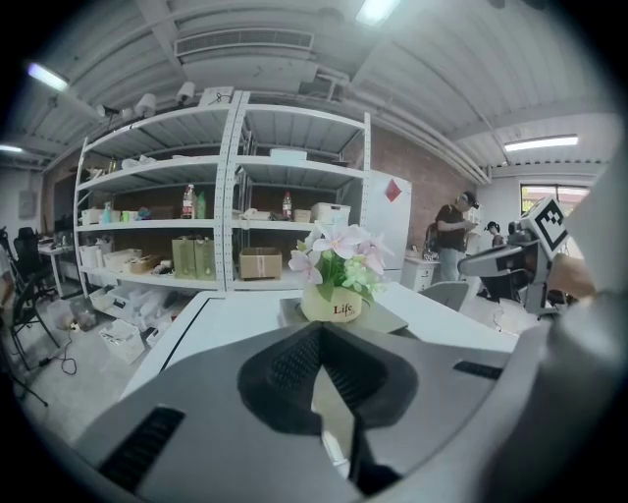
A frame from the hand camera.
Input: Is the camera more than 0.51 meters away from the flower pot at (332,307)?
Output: no
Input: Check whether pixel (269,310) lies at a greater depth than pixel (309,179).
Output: no
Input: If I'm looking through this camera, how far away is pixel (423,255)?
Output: 1.589 meters
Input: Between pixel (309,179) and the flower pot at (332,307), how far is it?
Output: 1.206 meters
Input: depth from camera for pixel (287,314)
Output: 0.290 meters
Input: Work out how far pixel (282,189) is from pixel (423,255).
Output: 1.834 meters
